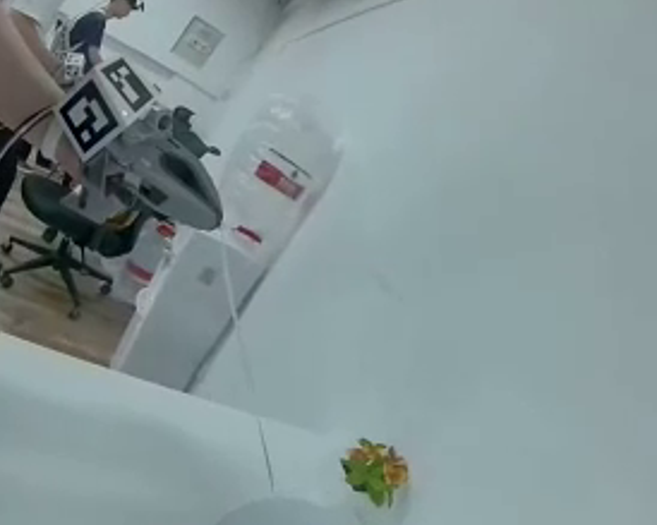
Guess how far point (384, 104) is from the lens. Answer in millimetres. About 1300 millimetres.
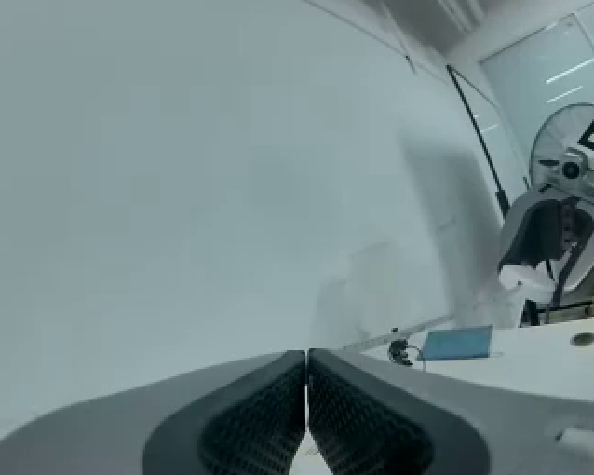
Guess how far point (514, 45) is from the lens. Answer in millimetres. About 1974 millimetres.
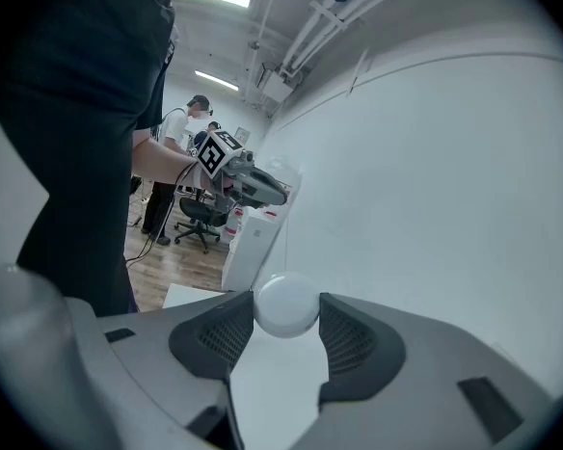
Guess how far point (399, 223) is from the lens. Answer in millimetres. About 422 millimetres.
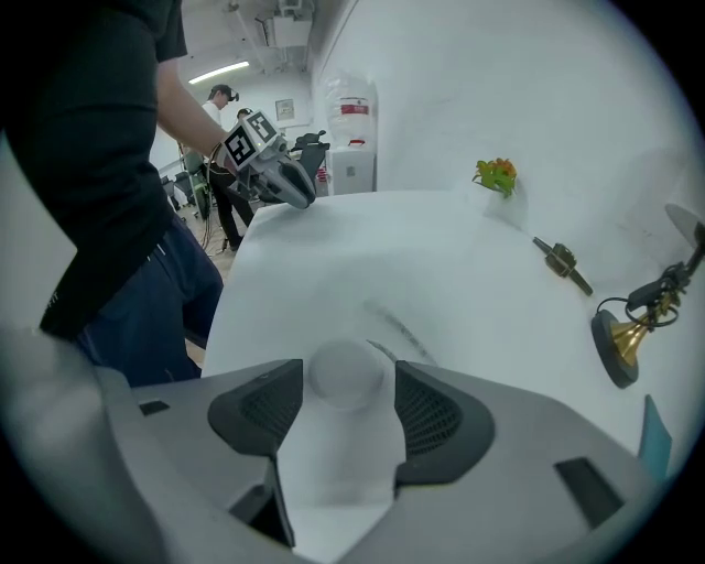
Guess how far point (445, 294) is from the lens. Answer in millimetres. About 176 millimetres.
